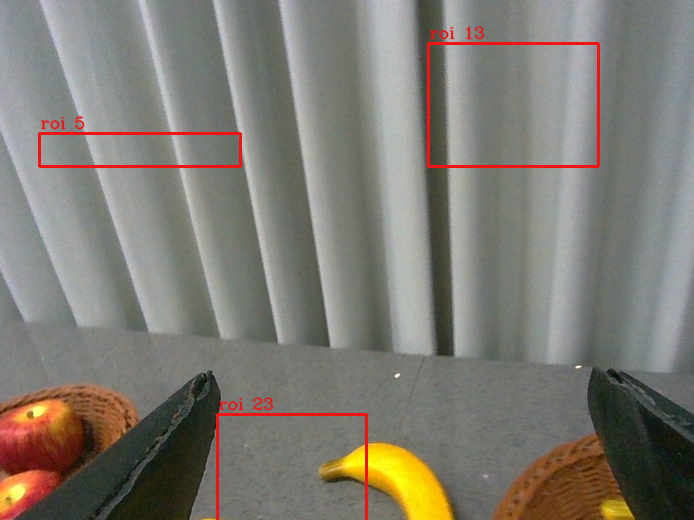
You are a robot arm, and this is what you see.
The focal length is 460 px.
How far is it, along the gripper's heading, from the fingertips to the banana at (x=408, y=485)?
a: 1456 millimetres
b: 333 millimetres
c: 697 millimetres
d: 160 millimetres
d: 160 millimetres
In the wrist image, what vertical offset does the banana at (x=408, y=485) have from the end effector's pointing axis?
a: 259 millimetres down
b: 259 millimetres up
a: 259 millimetres down
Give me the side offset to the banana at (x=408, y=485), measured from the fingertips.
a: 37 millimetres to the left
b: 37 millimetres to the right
b: 37 millimetres to the right
